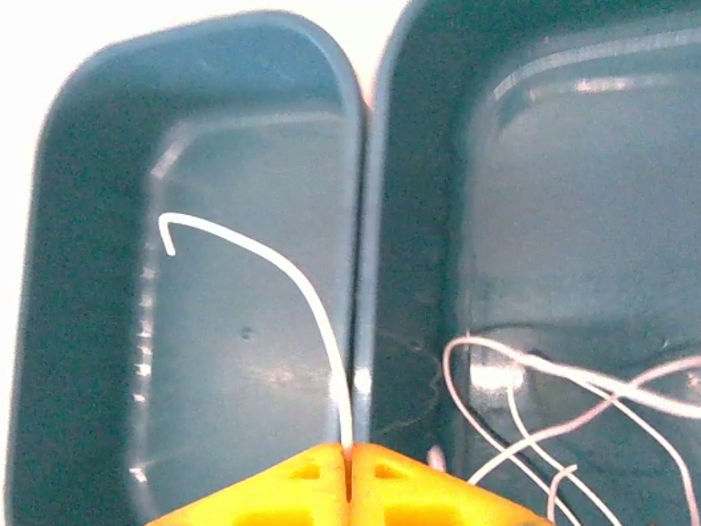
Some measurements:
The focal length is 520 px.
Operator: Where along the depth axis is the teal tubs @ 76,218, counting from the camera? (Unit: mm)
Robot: Around 248 millimeters
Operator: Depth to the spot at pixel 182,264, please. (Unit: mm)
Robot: Around 271 millimeters
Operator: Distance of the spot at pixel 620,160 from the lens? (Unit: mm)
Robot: Around 187 millimeters
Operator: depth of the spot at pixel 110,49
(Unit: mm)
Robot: Around 217 millimeters
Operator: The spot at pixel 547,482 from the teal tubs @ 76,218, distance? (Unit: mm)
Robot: Around 235 millimeters
